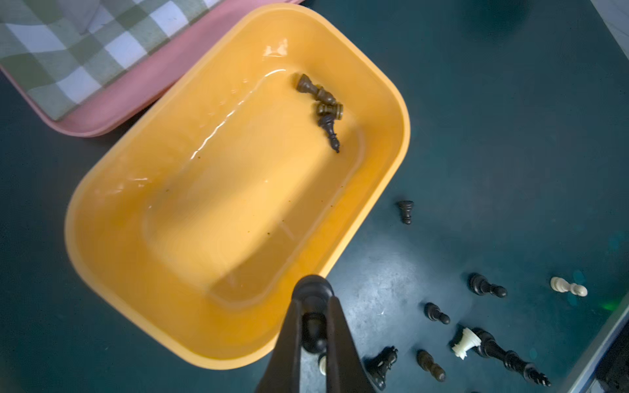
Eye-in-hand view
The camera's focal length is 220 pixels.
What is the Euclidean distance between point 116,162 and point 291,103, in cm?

Somewhere around 15.4 centimeters.

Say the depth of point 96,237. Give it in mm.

Approximately 148 millimeters.

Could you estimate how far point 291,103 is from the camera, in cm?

I'd estimate 23.1 centimeters.

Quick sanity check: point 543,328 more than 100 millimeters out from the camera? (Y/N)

Y.

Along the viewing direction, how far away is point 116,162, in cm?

14.6 centimeters.

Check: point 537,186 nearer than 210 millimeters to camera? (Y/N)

N.

